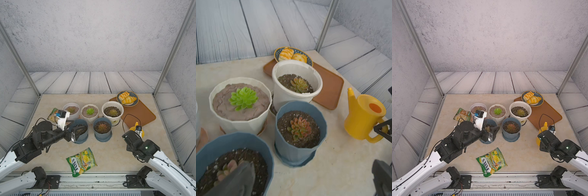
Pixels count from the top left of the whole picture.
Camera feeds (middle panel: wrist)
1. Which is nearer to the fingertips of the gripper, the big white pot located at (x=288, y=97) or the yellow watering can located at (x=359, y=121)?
big white pot
